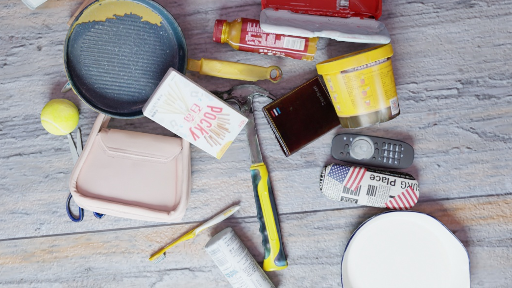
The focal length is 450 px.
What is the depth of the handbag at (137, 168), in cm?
76.6
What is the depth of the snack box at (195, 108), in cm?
72.7
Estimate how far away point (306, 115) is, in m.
0.749
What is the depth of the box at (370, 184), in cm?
76.0
